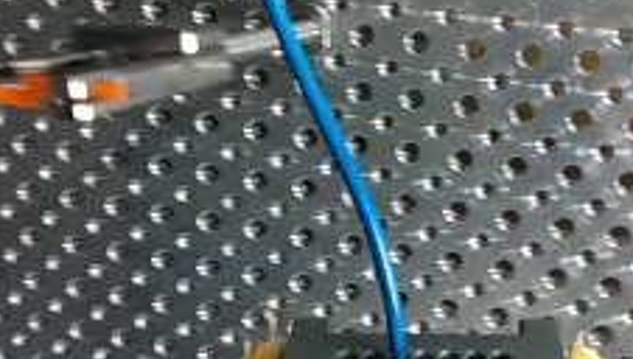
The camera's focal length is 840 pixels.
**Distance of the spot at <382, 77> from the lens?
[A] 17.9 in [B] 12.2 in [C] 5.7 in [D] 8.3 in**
[B] 12.2 in

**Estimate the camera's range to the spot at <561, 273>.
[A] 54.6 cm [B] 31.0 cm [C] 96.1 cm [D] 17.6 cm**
[B] 31.0 cm

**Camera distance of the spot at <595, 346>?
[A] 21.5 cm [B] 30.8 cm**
[B] 30.8 cm

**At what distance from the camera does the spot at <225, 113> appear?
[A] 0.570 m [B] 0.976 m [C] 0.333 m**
[C] 0.333 m

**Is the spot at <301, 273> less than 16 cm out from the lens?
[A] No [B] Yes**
[A] No

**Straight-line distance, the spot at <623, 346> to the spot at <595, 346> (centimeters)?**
1.0 cm

